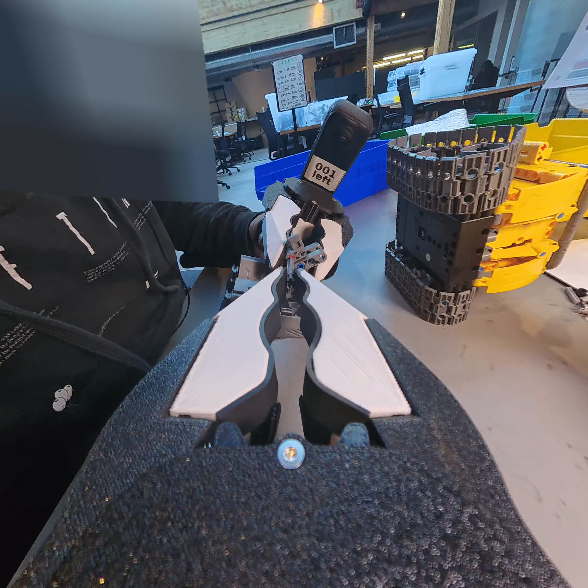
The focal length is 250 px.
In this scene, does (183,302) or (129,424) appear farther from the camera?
(183,302)

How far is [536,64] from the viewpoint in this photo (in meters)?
3.895

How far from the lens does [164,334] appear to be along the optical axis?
11.43 inches

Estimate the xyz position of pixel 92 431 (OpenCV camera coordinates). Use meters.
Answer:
(-0.163, 0.111, 0.200)

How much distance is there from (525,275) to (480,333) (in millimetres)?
60

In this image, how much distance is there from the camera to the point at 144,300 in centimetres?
27.5

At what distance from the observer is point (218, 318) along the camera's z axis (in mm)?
95

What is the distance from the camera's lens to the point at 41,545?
0.149m

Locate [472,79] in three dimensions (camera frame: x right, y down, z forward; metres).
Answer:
(3.342, -4.013, 4.621)

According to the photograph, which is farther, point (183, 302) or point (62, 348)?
point (183, 302)

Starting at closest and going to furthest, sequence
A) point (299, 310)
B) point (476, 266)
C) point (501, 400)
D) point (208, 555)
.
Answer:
point (208, 555) → point (299, 310) → point (501, 400) → point (476, 266)

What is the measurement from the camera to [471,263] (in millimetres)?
201

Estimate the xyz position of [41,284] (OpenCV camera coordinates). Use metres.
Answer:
(-0.191, -0.007, 0.186)

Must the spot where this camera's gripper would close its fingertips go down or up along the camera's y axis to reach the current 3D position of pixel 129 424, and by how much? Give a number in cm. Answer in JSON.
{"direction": "down", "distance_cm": 4.6}

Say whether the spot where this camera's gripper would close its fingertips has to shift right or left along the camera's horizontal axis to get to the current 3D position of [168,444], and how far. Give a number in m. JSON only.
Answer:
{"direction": "left", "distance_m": 0.029}

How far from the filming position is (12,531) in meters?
0.159

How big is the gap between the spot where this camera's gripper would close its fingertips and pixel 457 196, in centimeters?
12.5

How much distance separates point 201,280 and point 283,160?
0.427 metres

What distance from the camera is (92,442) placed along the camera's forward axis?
199mm

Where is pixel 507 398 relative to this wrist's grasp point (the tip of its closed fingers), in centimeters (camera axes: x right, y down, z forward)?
(15.1, 8.8, 2.2)

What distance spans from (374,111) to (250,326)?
5.420 meters

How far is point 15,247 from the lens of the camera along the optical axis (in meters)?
0.175

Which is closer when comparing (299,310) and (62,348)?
(299,310)

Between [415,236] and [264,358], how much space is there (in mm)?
231

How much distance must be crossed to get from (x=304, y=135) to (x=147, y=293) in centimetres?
306.4

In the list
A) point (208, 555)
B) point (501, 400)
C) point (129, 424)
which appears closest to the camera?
point (208, 555)

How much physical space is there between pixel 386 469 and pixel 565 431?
191mm
